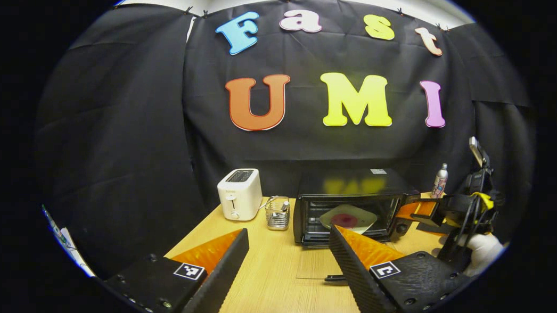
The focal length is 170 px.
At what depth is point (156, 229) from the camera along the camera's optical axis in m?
0.612

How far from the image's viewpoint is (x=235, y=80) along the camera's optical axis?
2.555 feet

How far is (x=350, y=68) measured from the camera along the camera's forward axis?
0.705 m

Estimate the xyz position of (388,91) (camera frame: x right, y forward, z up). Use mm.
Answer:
(567, 689, 393)

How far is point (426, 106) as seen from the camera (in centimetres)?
63.4

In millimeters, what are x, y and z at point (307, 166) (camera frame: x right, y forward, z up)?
(141, 819, -55)

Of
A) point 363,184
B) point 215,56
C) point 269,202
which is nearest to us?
point 363,184

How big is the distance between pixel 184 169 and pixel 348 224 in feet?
2.632

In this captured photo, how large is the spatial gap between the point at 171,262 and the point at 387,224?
1.807 feet

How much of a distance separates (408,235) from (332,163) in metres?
0.517

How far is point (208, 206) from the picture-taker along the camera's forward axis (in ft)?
3.122

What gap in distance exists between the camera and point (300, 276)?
1.103ft

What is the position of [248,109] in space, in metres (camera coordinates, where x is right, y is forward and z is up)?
(-0.149, 0.806, 0.265)

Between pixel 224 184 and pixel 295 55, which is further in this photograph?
pixel 295 55

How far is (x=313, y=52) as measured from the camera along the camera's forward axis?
0.713 metres

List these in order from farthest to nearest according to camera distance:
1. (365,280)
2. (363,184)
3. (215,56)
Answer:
1. (215,56)
2. (363,184)
3. (365,280)

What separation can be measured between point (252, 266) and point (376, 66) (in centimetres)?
111.9

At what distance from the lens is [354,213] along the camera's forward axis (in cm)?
48.8

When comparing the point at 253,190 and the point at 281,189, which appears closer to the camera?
the point at 253,190

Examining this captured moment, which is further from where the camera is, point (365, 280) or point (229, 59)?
point (229, 59)

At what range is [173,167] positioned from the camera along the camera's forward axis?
73.5cm

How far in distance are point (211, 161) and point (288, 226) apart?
1.933ft

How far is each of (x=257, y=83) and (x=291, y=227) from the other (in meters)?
0.754
